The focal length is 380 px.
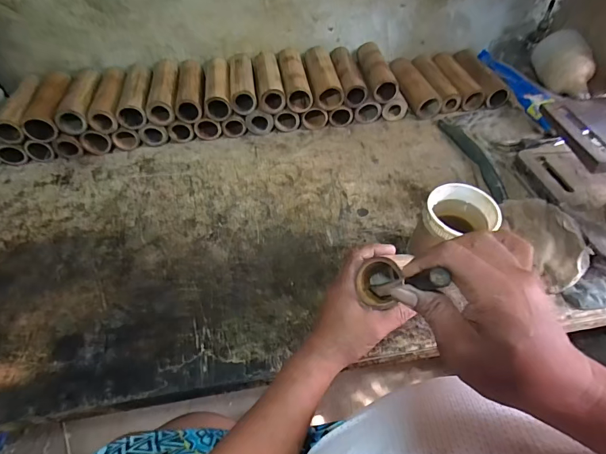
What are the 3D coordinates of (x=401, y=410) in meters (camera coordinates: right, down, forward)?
(0.087, 0.163, 0.335)

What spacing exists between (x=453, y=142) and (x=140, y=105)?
0.633m

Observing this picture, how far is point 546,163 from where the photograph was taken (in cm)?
66.5

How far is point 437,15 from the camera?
85.0cm

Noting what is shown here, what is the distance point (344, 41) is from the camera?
86.1 centimetres

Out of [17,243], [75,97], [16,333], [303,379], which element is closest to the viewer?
[303,379]

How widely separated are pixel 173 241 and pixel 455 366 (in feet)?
1.696

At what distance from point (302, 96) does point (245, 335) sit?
0.503 m

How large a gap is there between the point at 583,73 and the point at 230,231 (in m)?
0.779

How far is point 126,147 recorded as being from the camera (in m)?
0.796

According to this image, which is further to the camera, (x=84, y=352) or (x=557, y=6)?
(x=557, y=6)

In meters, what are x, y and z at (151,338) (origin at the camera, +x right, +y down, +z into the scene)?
(-0.217, 0.160, 0.541)

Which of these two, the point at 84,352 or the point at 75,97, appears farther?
the point at 75,97

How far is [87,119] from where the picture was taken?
2.369 ft

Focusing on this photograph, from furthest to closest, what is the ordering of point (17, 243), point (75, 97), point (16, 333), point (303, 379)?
point (75, 97), point (17, 243), point (16, 333), point (303, 379)

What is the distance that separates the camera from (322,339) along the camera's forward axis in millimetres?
402

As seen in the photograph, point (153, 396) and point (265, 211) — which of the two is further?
point (265, 211)

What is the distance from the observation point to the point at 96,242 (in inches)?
25.44

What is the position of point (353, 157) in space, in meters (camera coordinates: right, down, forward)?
(0.101, -0.140, 0.760)

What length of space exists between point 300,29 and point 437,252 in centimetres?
73.7

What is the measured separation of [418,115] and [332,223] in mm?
368

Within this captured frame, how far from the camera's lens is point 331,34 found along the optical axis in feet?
2.776

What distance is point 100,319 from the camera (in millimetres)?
565
